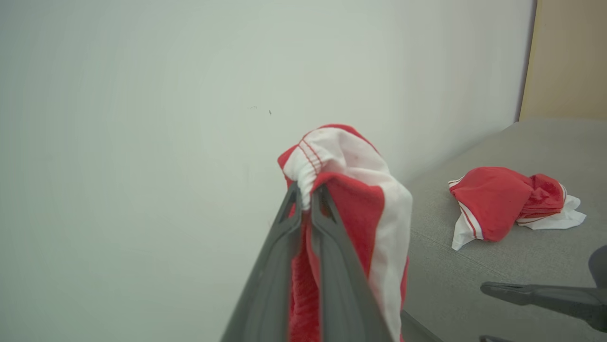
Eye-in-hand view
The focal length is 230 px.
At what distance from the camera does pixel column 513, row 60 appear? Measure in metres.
Pixel column 513, row 60 lies at roughly 1.02 m from the camera.
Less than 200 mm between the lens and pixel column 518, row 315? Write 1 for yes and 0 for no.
0
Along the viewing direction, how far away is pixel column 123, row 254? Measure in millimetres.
From where the picture was taken, pixel column 123, row 254 is about 401 mm away.
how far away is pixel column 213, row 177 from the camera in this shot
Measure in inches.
Pixel column 213, row 177 appears at a camera distance of 18 in.
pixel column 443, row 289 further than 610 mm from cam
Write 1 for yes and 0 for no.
0
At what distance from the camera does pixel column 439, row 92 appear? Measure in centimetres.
The camera is separated from pixel column 439, row 92 by 77 cm.
